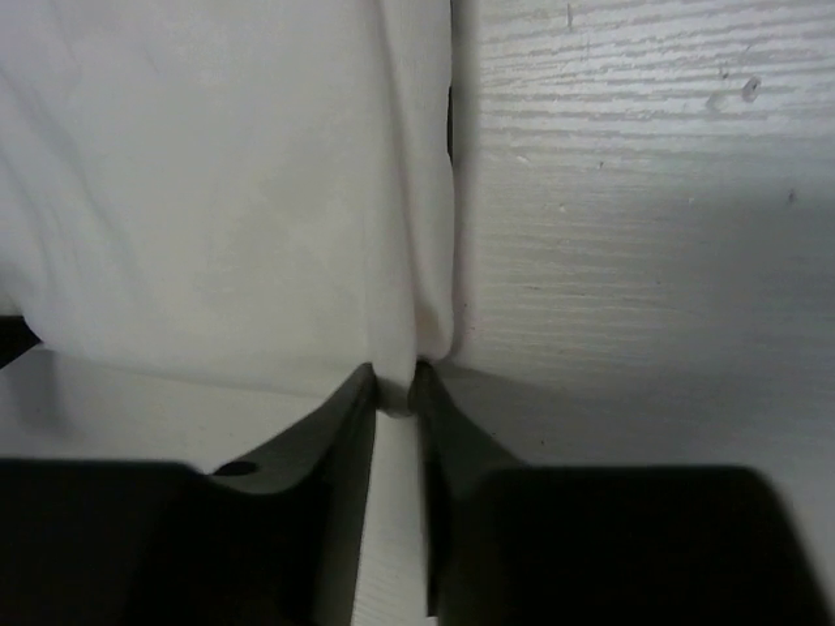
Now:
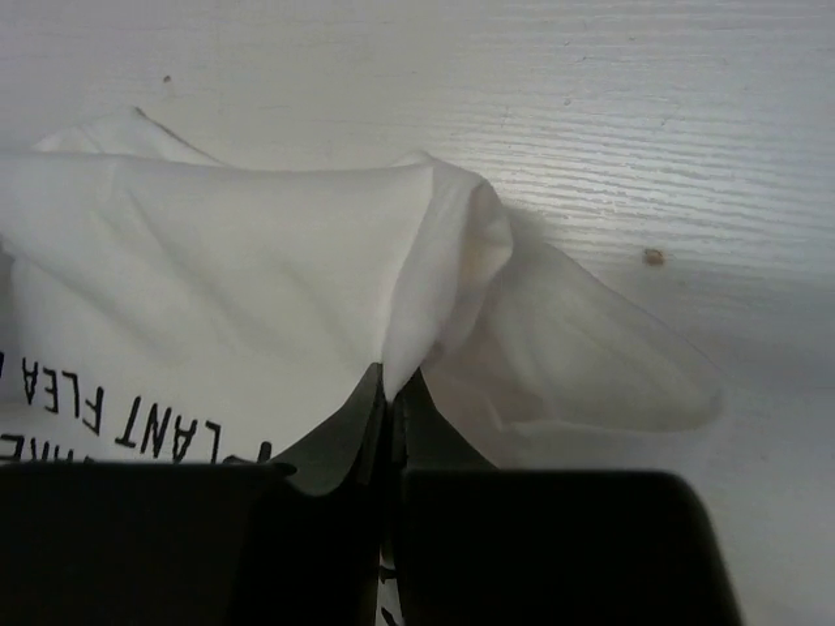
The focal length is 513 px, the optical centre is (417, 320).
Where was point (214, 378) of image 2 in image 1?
out of view
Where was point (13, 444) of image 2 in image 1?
out of view
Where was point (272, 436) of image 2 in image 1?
out of view
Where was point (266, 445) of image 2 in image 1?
out of view
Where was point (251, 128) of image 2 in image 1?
out of view
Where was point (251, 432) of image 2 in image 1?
out of view
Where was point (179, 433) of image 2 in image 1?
out of view
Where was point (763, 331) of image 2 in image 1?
out of view
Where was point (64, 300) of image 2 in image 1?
out of view
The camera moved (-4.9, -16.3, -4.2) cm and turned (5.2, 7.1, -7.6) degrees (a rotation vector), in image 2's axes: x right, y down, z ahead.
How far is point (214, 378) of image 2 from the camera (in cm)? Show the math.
Same point in image 1: out of view, so can't triangulate
Estimated depth ~ 19.9 cm
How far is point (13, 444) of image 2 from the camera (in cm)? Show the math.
Same point in image 1: out of view, so can't triangulate
Estimated depth ~ 22.2 cm
